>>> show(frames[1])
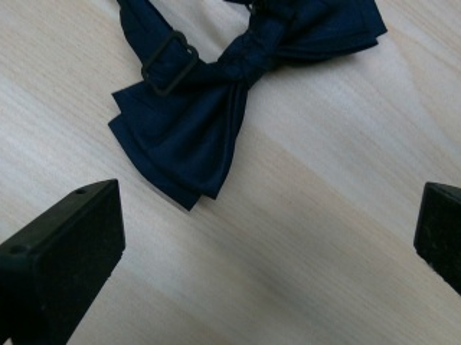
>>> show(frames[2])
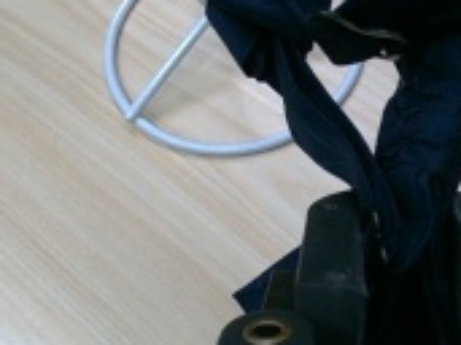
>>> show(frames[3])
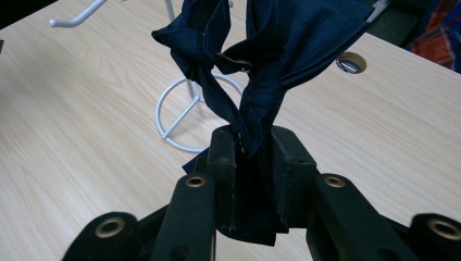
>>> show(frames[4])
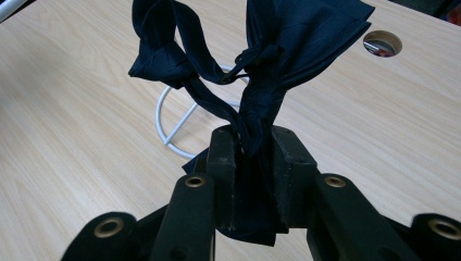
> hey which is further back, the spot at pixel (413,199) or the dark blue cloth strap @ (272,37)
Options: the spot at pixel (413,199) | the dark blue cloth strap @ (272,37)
the spot at pixel (413,199)
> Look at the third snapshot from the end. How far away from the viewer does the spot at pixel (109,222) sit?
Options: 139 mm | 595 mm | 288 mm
288 mm
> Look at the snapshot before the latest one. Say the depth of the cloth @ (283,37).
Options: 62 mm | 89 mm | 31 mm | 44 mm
89 mm
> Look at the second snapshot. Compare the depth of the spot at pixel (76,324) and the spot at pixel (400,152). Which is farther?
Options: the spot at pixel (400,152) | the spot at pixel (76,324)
the spot at pixel (76,324)
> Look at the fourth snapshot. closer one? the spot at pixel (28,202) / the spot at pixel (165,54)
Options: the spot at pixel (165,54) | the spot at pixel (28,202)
the spot at pixel (165,54)
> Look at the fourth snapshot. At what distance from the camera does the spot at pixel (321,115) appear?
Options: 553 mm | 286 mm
286 mm
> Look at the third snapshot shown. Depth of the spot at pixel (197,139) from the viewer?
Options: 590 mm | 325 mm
325 mm
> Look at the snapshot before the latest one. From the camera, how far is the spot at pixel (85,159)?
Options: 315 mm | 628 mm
315 mm
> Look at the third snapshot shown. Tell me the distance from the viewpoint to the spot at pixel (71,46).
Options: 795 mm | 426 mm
426 mm
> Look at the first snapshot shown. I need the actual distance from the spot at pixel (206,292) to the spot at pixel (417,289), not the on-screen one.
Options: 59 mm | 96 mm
96 mm
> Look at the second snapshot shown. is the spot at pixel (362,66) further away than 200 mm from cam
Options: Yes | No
Yes
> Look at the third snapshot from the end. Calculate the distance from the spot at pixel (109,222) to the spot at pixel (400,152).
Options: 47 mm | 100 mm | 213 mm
213 mm
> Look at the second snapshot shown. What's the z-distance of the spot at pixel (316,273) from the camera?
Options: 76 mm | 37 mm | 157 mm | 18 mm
76 mm
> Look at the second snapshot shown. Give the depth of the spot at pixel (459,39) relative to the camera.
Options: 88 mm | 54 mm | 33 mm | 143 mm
88 mm
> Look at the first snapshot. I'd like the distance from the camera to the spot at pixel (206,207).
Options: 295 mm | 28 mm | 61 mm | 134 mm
134 mm
